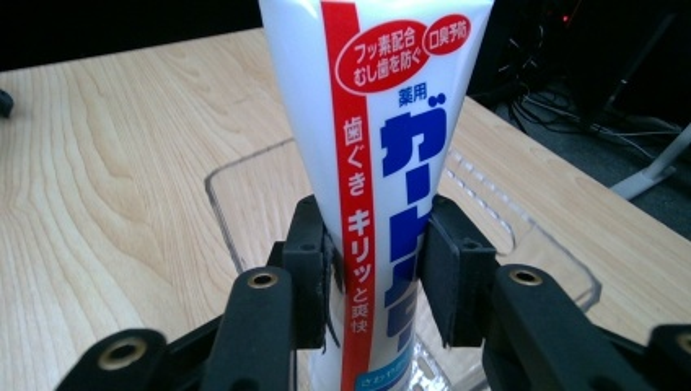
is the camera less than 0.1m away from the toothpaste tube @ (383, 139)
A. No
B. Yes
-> B. Yes
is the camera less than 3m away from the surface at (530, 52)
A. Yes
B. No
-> A. Yes
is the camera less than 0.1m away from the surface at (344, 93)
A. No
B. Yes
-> B. Yes
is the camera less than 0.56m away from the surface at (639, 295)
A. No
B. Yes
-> B. Yes
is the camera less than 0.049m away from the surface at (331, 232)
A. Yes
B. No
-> B. No
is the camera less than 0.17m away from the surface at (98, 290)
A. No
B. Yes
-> A. No
